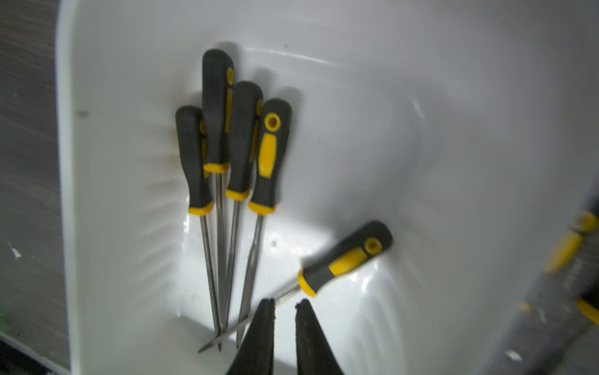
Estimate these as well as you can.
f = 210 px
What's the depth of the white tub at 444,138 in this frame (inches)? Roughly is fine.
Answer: 4
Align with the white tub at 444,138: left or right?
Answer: right
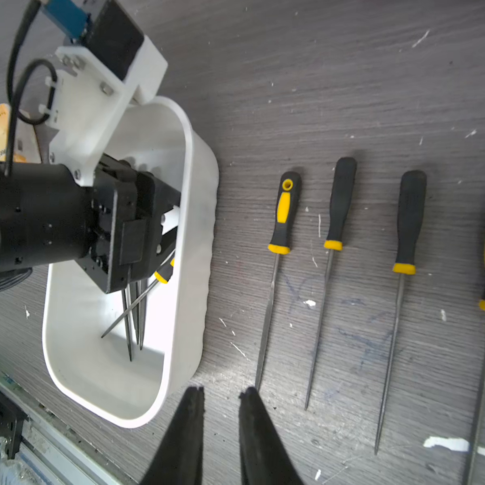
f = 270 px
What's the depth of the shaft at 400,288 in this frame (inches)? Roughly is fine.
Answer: 7
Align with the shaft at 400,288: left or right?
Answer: right
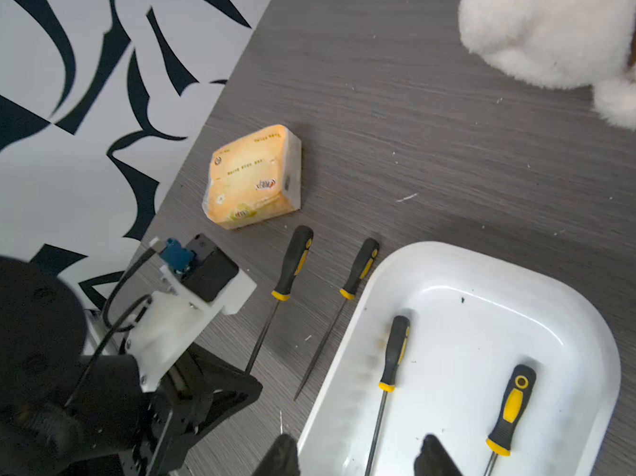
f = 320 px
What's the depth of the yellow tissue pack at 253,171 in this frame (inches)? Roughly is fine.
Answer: 16
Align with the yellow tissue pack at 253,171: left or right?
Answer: left
